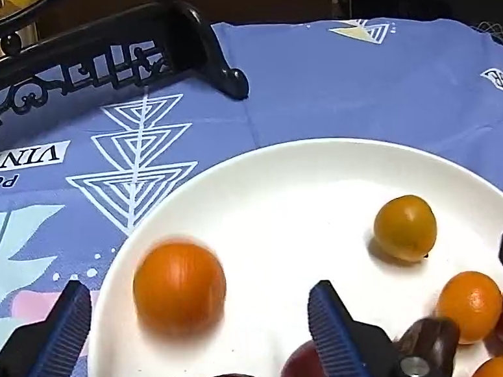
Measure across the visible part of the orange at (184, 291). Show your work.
True span ≈ 4.3 cm
Opposite edges: (132, 291), (226, 291)
Span in pixels = 226 − 132 = 94 px
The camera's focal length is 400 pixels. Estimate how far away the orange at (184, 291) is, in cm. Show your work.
Depth = focal length × true span / span in pixels = 400 × 4.3 / 94 = 18.3 cm
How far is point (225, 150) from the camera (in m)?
0.320
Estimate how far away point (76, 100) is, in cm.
37.8
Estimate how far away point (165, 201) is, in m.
0.224
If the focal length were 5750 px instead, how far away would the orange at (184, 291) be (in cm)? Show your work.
Depth = focal length × true span / span in pixels = 5750 × 4.3 / 94 = 263.0 cm
